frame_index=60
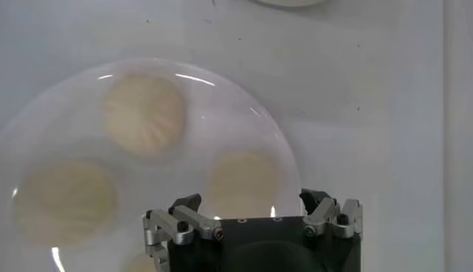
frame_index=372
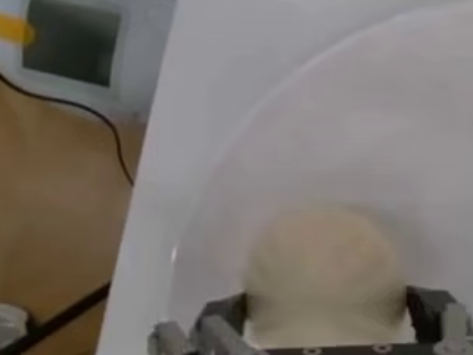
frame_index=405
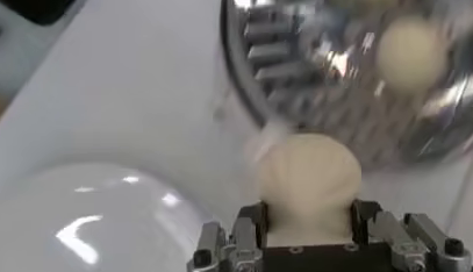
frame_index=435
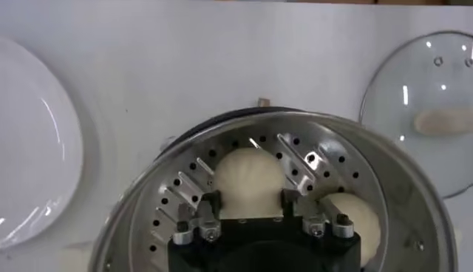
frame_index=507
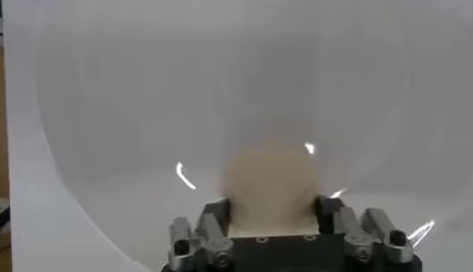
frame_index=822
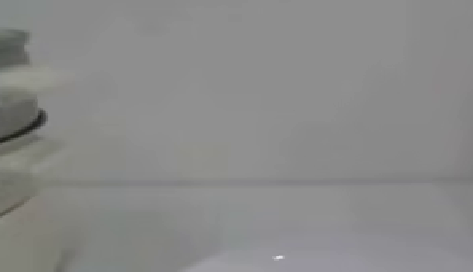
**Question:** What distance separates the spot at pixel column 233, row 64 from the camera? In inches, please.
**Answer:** 29.4

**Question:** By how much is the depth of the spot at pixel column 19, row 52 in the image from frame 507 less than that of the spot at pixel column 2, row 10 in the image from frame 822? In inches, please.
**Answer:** 20.1

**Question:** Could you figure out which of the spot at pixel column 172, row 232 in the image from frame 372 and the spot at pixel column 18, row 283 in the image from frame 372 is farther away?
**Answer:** spot at pixel column 18, row 283 in the image from frame 372

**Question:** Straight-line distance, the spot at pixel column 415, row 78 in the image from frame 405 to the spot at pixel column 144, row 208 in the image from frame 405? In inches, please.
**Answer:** 13.8

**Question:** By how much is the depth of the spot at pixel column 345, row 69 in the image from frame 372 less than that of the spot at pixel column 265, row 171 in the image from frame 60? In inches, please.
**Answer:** 2.5

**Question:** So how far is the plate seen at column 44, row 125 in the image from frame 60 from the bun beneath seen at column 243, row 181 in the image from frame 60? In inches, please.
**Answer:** 8.3

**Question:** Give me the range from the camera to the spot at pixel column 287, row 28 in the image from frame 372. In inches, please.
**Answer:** 10.1

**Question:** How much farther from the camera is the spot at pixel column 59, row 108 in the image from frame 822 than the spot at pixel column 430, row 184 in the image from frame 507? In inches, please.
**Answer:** 21.4

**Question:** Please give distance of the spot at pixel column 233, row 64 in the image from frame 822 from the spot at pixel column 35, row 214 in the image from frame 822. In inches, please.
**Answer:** 13.7

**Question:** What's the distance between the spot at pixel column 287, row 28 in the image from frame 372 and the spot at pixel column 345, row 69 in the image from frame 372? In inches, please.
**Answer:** 1.8

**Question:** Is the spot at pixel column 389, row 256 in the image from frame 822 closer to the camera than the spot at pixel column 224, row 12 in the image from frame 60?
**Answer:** Nope

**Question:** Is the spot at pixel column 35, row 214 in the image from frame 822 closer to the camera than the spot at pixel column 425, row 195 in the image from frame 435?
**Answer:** Nope

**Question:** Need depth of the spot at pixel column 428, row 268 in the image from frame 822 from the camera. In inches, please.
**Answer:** 18.5

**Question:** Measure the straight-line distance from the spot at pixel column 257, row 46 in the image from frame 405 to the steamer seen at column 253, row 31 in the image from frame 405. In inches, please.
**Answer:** 0.7

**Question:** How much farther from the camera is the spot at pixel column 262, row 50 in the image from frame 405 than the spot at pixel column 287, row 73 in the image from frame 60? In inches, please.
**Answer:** 2.3

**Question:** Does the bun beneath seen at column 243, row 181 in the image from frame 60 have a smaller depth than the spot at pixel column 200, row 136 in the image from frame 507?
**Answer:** Nope

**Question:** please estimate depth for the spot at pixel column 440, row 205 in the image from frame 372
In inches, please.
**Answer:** 9.0

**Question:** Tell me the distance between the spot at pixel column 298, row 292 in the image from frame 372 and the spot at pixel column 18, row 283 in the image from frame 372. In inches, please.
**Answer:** 40.0

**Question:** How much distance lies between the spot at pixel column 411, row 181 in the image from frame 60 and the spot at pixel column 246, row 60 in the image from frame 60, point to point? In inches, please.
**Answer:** 11.8

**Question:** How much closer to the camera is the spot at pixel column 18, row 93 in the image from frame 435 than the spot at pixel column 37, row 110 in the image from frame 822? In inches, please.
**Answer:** 6.4

